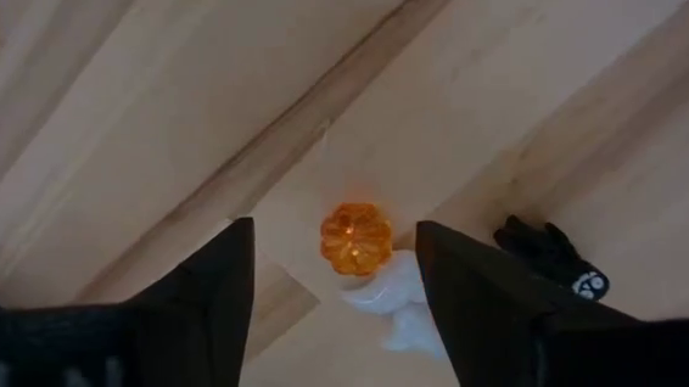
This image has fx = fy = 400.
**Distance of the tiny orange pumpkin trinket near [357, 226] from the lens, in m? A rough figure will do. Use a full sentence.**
The tiny orange pumpkin trinket near [357, 226] sits 0.12m from the camera.

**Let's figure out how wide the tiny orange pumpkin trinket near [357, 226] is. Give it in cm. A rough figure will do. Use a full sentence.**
A gripper closing on the tiny orange pumpkin trinket near [357, 226] needs an opening of about 2cm.

